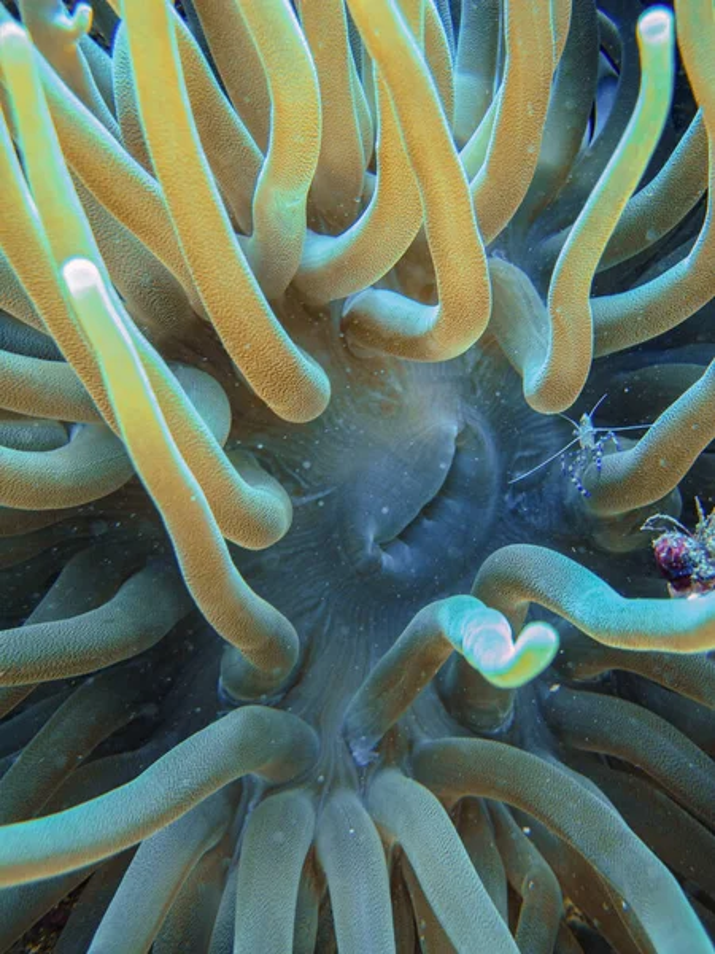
In this image, the depth of the transparent shrimp near (585, 449) is roughly 13.2 in.
